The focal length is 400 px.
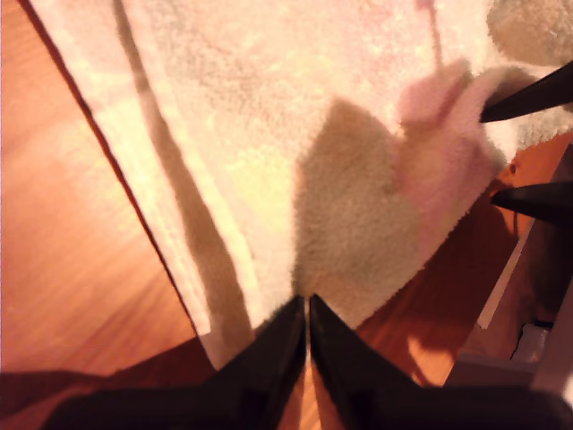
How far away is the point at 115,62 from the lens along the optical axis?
0.106 metres

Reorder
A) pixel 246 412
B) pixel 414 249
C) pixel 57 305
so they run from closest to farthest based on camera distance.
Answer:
1. pixel 246 412
2. pixel 57 305
3. pixel 414 249

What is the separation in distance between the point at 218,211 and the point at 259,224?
15 mm

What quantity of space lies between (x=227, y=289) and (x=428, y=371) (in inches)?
4.56

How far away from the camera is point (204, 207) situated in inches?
4.53

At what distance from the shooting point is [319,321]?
0.359 feet

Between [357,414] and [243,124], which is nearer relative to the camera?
[357,414]

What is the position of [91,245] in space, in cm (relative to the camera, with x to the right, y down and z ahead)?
(-5.3, 0.6, 10.6)

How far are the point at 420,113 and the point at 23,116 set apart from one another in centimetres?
14.7

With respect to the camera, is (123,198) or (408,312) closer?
(123,198)

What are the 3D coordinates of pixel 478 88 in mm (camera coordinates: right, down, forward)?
(87, -65, 195)

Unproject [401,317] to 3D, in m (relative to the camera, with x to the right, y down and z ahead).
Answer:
(0.046, 0.041, 0.176)

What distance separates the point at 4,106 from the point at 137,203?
0.123 feet

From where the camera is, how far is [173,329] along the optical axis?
0.385 feet

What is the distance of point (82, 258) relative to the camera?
0.104m

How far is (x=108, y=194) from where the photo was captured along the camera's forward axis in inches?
4.27

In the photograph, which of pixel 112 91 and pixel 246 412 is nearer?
pixel 246 412

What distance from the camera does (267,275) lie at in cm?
12.3

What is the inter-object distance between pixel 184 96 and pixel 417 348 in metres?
0.143

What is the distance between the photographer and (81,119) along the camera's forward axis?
105mm

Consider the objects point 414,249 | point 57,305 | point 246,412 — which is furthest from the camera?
point 414,249

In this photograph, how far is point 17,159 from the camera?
0.097m
